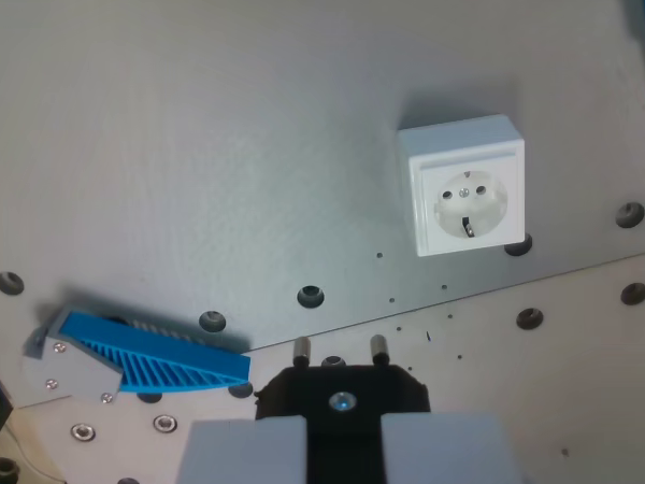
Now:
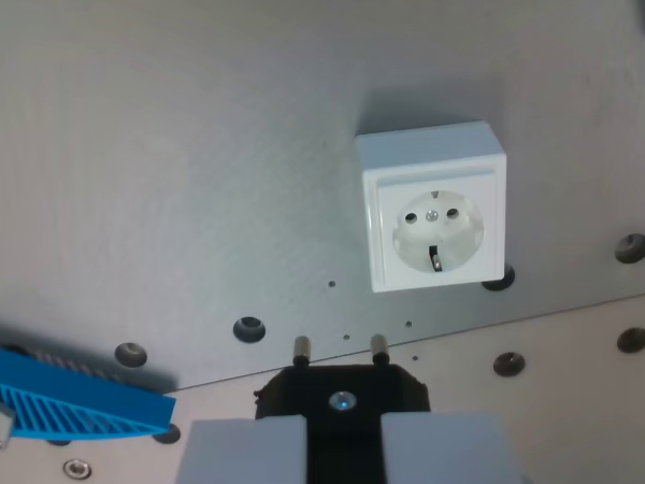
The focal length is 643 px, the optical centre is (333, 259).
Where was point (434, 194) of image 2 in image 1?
[467, 174]
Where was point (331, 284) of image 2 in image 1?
[379, 255]
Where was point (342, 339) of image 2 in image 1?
[388, 302]
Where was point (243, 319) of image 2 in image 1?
[304, 289]
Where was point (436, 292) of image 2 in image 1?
[467, 258]
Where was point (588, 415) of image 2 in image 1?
[599, 361]
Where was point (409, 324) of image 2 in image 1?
[444, 287]
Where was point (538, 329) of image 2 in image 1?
[553, 287]
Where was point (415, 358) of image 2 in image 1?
[450, 316]
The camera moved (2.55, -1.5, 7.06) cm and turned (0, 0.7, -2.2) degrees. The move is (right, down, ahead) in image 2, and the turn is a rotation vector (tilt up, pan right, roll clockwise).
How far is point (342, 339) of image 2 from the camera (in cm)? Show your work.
Match in image 1: (388, 302)
Lens distortion: small
Corrected for the turn = (388, 302) rotated by (0, -0.7, 2.2) degrees = (378, 304)
Disparity in x = 378 − 342 = 36 px
Pixels from centre = 378 − 333 = 45 px
Depth = (focal length × move right − pixels from centre × move ahead) / disparity = (643 × 2.55 − 45 × 7.06) / 36 = (1639.65 − 317.7) / 36 = 1321.95 / 36 = 36.7 cm
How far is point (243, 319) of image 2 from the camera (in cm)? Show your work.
Match in image 1: (304, 289)
Lens distortion: small
Corrected for the turn = (304, 289) rotated by (0, -0.7, 2.2) degrees = (295, 288)
Disparity in x = 295 − 243 = 52 px
Pixels from centre = 295 − 333 = -38 px
Depth = (focal length × move right − pixels from centre × move ahead) / disparity = (643 × 2.55 − (-38) × 7.06) / 52 = (1639.65 − (-268.28)) / 52 = 1907.93 / 52 = 36.7 cm
